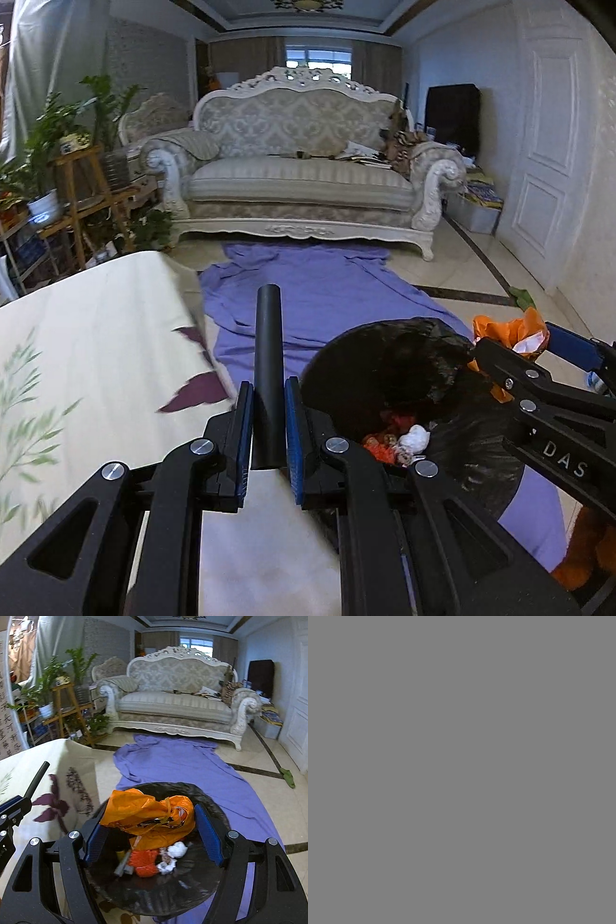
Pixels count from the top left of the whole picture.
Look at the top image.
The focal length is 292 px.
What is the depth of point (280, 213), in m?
1.532
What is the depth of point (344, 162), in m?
1.417
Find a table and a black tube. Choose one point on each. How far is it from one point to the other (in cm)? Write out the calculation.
Table: pixel (42, 360), depth ≈ 21.5 cm
Black tube: pixel (268, 360), depth ≈ 13.1 cm
Difference across the image ≈ 21.8 cm
Depth difference = 21.5 - 13.1 = 8.4 cm
Distance = sqrt(difference across the image^2 + depth difference^2) = sqrt(21.8^2 + 8.4^2) = 23.4 cm
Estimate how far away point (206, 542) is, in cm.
11.6
